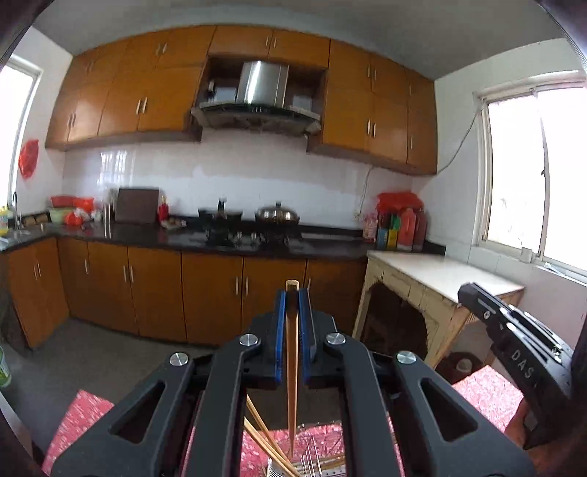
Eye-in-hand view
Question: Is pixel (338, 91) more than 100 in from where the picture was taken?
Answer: No.

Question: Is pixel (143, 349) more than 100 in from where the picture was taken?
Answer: No.

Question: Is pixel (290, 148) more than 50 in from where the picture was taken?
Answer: Yes.

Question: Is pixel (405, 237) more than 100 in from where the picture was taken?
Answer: No.

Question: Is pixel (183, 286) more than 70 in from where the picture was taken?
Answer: No.

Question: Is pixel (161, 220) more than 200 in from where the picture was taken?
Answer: No.

